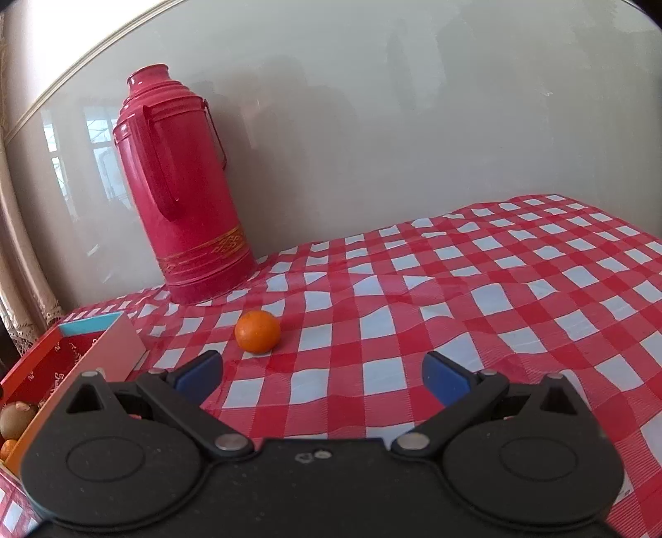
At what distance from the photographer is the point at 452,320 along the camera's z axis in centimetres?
23.4

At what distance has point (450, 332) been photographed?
223 millimetres

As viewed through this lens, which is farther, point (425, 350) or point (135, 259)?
point (135, 259)

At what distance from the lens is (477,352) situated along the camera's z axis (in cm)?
19.6

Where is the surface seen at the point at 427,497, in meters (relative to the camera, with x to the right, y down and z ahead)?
(0.018, 0.037, 0.040)

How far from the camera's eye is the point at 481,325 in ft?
0.730

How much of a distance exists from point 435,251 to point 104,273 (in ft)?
2.226

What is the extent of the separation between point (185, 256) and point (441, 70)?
501 mm

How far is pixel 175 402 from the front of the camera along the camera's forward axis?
0.069 m

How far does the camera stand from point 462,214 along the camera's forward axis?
45.4 cm

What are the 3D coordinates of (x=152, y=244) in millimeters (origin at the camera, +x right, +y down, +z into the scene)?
(-251, -53, 402)

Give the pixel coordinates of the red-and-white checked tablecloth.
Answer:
(455, 290)

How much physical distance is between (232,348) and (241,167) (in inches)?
12.88

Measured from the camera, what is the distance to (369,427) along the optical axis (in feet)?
0.564

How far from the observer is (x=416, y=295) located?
284 mm

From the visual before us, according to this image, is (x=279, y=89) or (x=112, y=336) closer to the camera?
(x=112, y=336)

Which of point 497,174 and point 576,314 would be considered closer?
point 576,314

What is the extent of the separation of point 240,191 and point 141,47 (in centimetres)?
37.5
